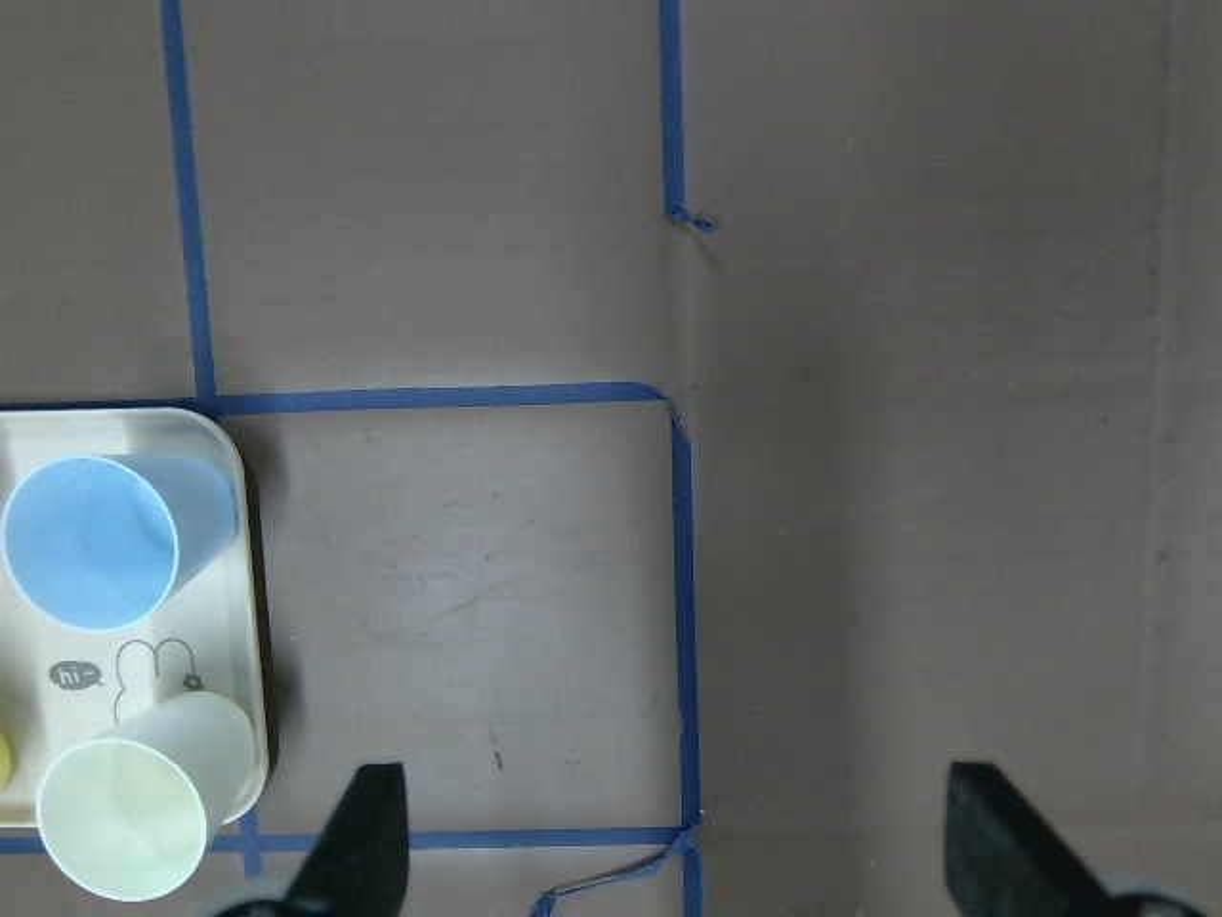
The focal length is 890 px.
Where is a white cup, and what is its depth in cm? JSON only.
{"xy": [134, 803], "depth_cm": 45.1}
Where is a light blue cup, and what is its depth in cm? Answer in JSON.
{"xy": [107, 533], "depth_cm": 43.6}
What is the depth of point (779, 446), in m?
0.450
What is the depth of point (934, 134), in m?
0.429
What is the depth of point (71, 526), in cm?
41.3
